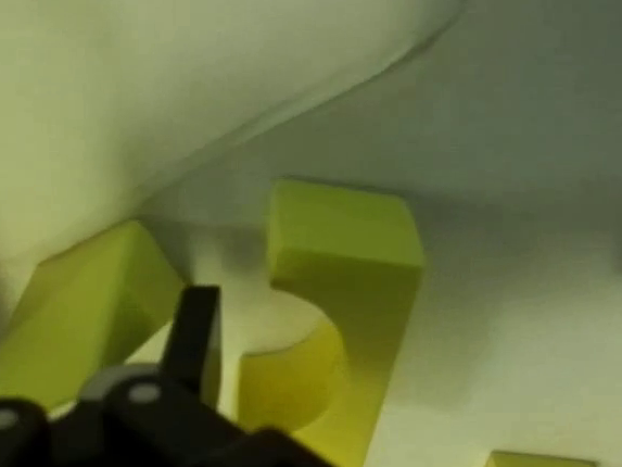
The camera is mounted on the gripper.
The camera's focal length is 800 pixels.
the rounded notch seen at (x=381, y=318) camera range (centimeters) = 16
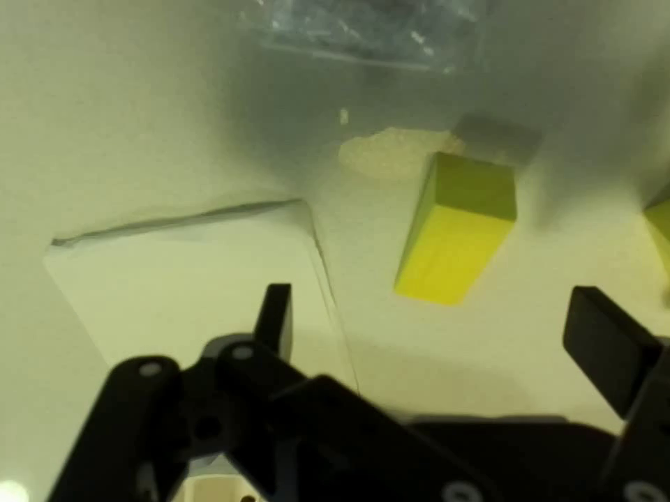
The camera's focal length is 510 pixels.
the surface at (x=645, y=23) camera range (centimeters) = 16
